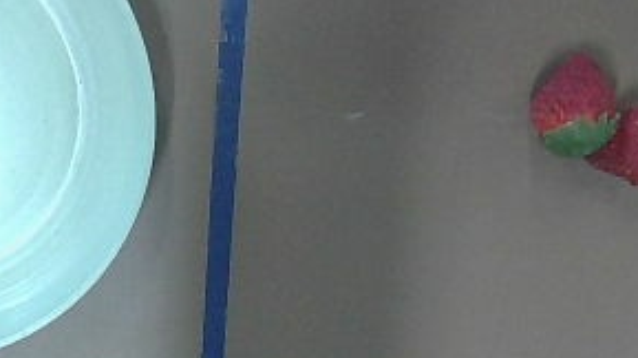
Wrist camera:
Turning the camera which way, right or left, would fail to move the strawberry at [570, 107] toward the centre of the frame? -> Left.
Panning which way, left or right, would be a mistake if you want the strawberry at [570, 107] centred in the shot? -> Left.
